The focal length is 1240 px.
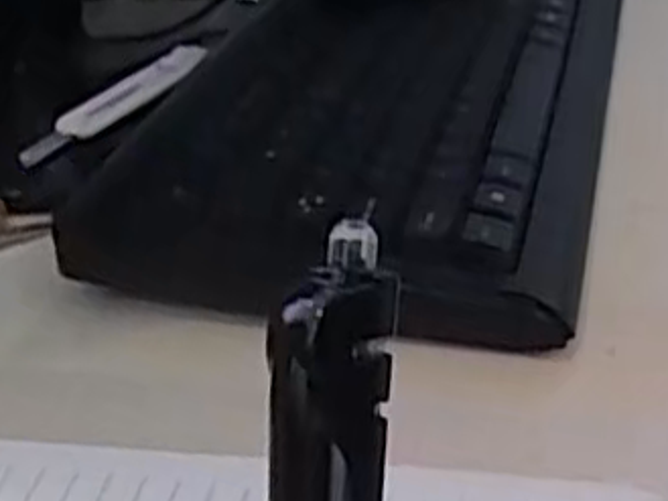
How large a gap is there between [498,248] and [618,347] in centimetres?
4.7

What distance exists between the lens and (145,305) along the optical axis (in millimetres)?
395

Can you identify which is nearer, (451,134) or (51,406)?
(51,406)

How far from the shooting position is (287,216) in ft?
1.29

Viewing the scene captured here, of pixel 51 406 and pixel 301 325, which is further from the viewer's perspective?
pixel 51 406

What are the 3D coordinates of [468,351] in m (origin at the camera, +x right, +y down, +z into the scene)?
(0.041, 0.031, 0.376)

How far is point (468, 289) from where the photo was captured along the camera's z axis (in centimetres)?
37.1

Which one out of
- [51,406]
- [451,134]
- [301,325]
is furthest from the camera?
[451,134]

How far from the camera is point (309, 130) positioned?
0.44 metres

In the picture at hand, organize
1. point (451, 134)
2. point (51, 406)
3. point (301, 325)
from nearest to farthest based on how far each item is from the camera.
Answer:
point (301, 325) < point (51, 406) < point (451, 134)

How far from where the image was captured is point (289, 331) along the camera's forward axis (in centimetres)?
14.0

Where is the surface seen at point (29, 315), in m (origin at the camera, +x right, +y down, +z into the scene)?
(-0.095, 0.021, 0.392)

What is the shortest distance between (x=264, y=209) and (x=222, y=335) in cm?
4.6

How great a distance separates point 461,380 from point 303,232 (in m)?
0.07

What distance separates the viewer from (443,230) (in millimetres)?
384

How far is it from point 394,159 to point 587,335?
0.10 meters

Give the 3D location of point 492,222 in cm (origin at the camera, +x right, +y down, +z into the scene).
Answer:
(5.0, -0.9, 38.8)

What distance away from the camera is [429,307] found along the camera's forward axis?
0.38 metres

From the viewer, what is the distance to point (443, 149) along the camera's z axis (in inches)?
17.42

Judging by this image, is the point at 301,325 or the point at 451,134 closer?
the point at 301,325

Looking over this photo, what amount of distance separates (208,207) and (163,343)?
0.157 feet

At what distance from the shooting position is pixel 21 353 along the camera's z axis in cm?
37.7

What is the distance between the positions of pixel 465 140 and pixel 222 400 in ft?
0.48
